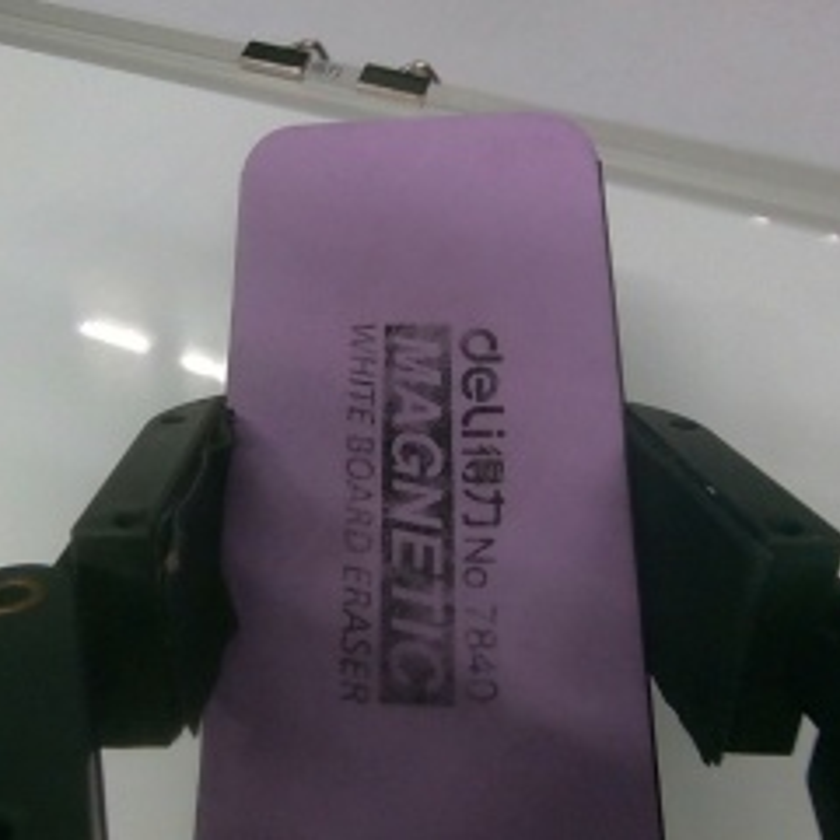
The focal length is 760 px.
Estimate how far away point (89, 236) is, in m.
0.188
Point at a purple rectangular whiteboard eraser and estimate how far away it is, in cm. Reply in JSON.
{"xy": [428, 708], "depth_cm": 7.9}
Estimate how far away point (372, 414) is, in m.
0.087
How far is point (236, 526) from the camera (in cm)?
8.7
